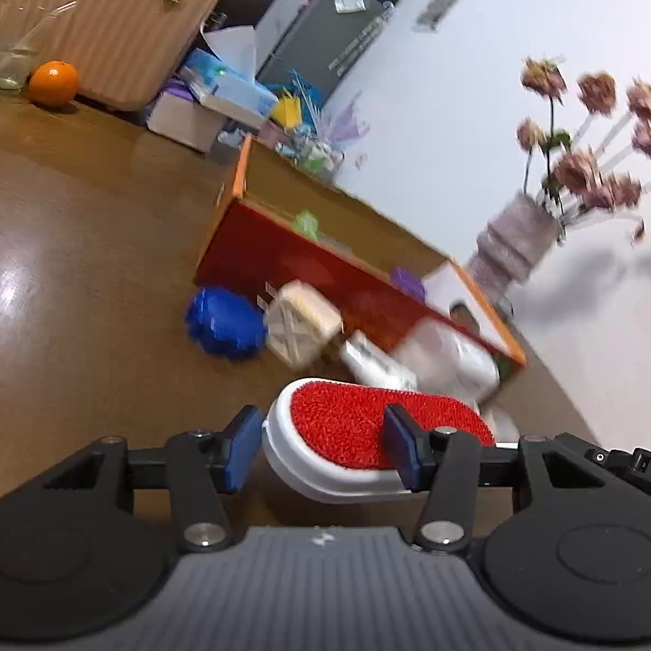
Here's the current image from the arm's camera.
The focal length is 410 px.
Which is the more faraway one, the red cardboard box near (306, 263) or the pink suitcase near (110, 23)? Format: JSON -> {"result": "pink suitcase"}
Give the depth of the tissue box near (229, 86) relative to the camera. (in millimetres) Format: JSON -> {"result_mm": 433}
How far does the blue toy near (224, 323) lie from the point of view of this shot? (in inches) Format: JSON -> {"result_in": 9.2}
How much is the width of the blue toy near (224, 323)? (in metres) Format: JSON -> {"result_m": 0.052}
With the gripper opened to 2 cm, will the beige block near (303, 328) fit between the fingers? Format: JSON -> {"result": false}
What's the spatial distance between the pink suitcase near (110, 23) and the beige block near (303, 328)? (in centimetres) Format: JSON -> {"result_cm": 45.1}
